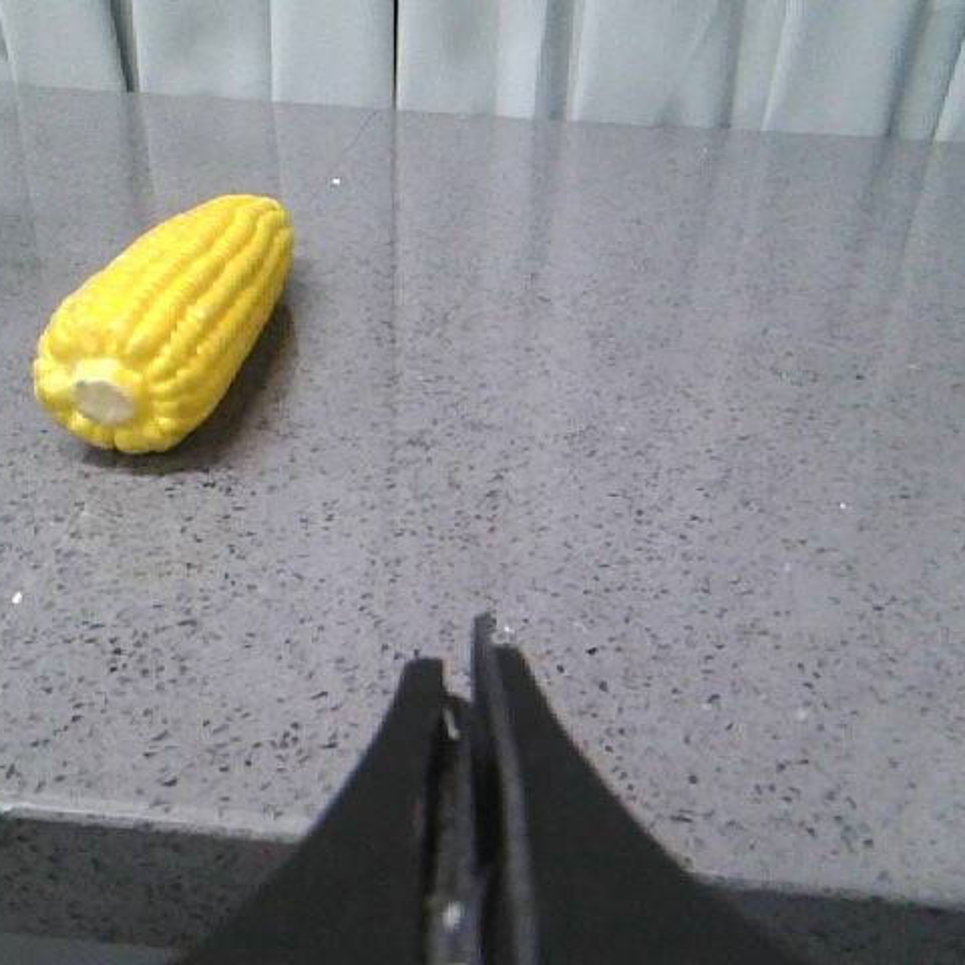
<question>How far ahead, along the approach direction, is the corn from the gripper fingers? Report lengths in centimeters. Roughly is fine. Leave out the unit.</question>
<answer>16</answer>
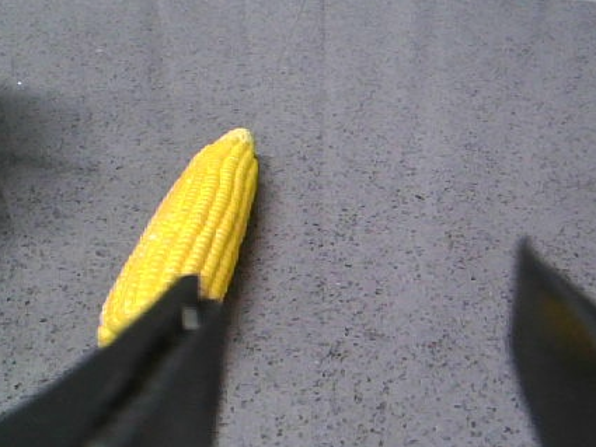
<question>How far ahead, along the approach direction, is the corn from the gripper fingers? Report lengths in centimeters. Roughly is fine. Leave out the unit.</question>
<answer>20</answer>
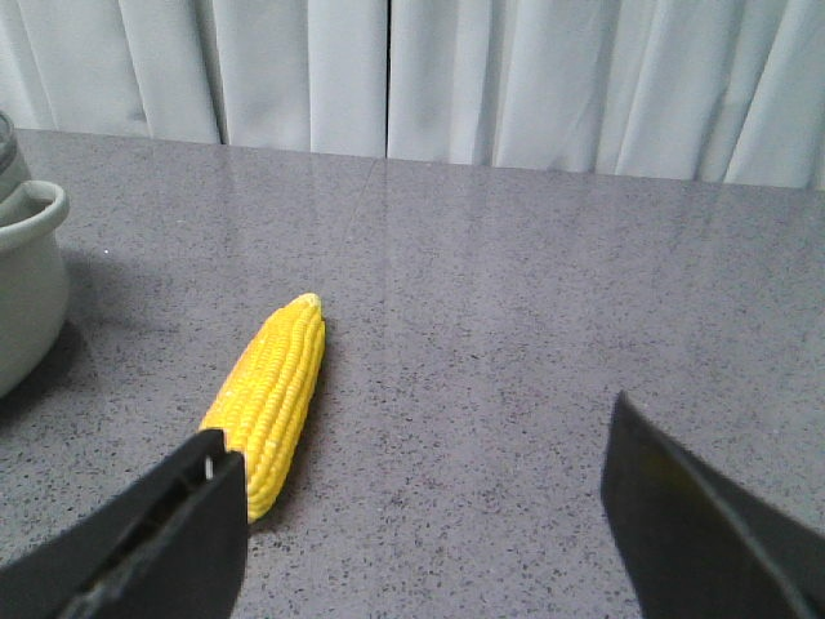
<question>How far ahead, along the approach direction, is the corn from the gripper fingers? Report lengths in centimeters. Roughly is fine. Leave out the unit.</question>
<answer>19</answer>
